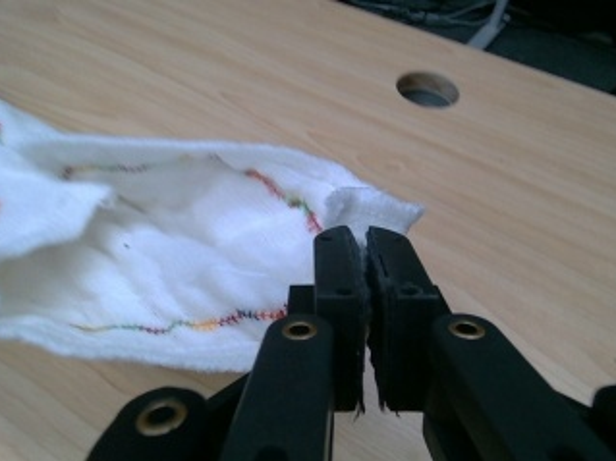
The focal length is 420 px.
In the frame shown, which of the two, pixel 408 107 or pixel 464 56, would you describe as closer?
pixel 408 107

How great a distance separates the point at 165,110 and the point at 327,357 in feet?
0.901

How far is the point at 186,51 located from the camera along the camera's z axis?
1.129ft

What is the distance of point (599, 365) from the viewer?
0.195 m

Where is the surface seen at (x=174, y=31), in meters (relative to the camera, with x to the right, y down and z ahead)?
(-0.113, -0.170, 0.361)

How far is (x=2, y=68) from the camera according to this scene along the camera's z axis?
0.316m

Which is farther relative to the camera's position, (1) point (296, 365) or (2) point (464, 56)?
(2) point (464, 56)

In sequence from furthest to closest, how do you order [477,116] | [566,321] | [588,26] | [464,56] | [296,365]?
[588,26] > [464,56] > [477,116] > [566,321] > [296,365]

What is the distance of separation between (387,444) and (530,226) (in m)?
0.155

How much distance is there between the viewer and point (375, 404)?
0.593 feet

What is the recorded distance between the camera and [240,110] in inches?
11.78

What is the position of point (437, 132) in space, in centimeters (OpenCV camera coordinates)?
(9.3, -7.0, 29.6)

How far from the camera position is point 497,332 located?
0.219ft

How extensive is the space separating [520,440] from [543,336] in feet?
0.604

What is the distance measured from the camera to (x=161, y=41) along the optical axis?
350 mm

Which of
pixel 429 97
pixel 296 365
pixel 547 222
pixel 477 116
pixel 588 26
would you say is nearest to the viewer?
pixel 296 365

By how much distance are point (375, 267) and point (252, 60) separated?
0.972ft

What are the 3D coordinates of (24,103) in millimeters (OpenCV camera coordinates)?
(-194, -87, 293)

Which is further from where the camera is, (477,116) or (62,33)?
(62,33)

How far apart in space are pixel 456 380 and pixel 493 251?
193 mm

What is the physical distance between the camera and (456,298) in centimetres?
21.5

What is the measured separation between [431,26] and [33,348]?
74.65 inches

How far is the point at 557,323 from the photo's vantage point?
20.8 cm
